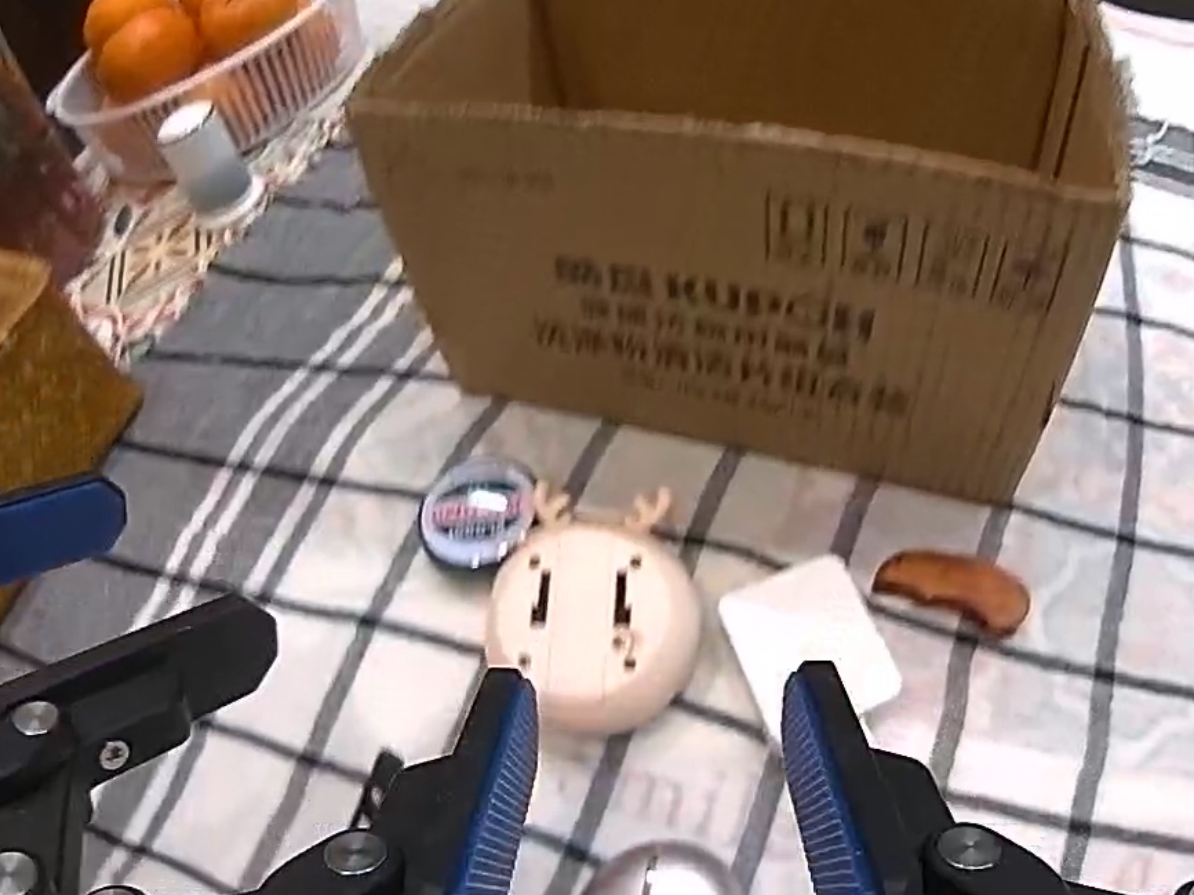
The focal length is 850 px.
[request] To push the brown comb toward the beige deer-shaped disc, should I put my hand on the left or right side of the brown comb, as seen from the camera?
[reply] right
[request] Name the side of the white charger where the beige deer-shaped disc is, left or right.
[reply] left
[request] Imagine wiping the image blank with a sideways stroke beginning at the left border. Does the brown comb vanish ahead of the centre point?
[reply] no
